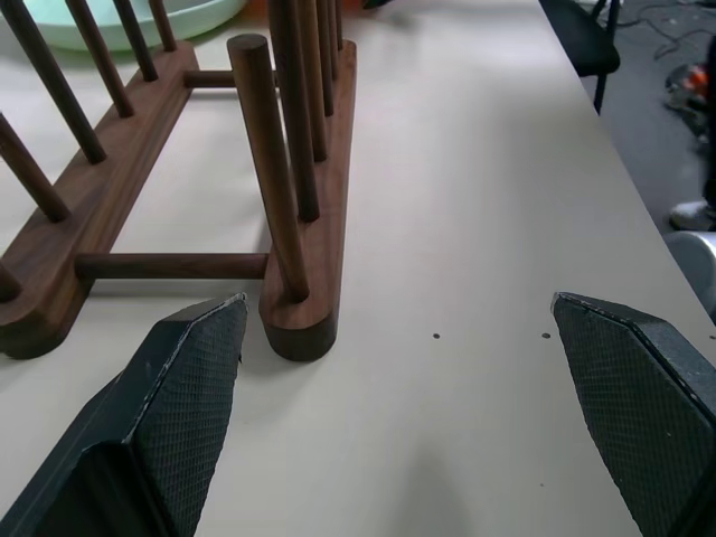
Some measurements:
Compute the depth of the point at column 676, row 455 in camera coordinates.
62mm
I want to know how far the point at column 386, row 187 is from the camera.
202mm
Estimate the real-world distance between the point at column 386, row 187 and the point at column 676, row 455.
158mm
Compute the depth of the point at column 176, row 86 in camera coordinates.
249mm
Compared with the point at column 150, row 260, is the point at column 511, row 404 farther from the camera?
no
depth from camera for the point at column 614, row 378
77mm
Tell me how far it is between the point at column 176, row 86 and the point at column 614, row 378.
259mm
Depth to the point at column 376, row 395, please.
137mm
